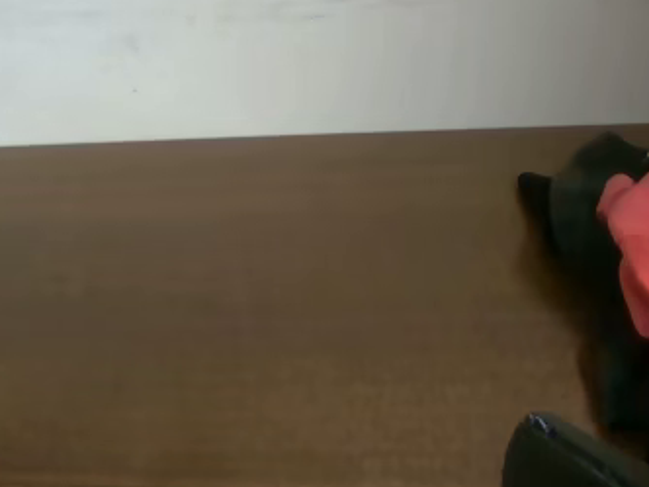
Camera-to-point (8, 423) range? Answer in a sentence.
Its depth is about 12.1 inches.

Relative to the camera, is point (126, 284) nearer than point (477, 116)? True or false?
True.

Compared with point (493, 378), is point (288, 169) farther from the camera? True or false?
True.

